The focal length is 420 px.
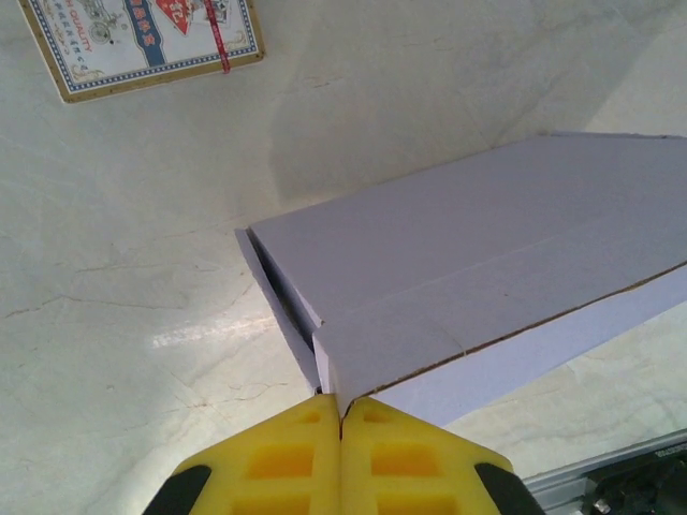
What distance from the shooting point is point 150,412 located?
25.1 cm

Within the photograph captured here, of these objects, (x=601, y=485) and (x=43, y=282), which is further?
(x=601, y=485)

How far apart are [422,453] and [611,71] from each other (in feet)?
0.96

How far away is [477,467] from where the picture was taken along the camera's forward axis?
0.203 feet

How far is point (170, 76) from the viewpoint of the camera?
0.18 metres

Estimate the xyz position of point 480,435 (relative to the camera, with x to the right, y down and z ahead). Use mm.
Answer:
(116, 143, 340)

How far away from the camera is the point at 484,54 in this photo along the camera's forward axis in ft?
0.78

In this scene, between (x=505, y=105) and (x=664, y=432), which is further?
(x=664, y=432)

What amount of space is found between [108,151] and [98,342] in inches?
4.08

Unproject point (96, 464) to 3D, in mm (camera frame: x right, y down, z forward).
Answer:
(-146, 124, 252)

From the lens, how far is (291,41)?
20.7 cm

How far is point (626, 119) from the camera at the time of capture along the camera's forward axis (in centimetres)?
28.0

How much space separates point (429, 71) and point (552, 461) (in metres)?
0.35

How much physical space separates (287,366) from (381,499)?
0.710ft

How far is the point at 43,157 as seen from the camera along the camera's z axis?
19.4 centimetres

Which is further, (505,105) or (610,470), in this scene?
(610,470)

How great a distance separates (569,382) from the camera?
0.35 meters
